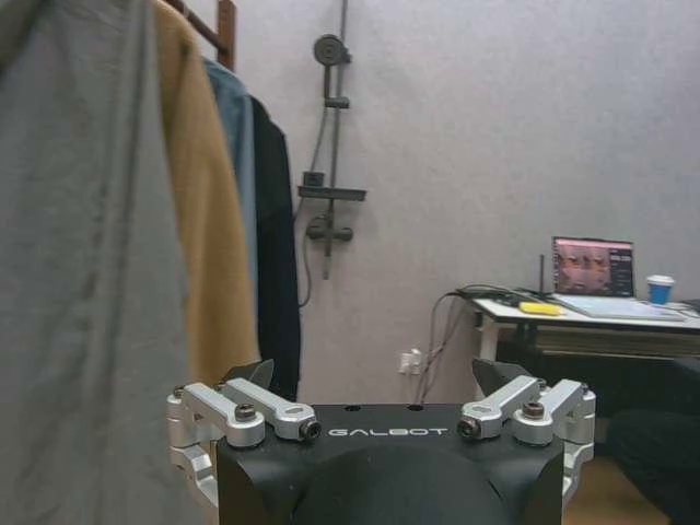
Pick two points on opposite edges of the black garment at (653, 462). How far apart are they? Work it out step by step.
Real size ~ 23.7 cm
Opposite edges: (653, 411), (653, 502)
Apparent size = 502 - 411 = 91 px
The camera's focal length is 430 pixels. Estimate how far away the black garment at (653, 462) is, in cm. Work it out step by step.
Distance from the camera = focal length * real size / apparent size = 430 * 23.7 / 91 = 112.0 cm
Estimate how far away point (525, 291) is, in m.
1.748
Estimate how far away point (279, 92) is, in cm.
177.0
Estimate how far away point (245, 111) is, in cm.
61.0
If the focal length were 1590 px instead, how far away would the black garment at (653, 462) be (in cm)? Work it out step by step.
Distance from the camera = focal length * real size / apparent size = 1590 * 23.7 / 91 = 414.1 cm
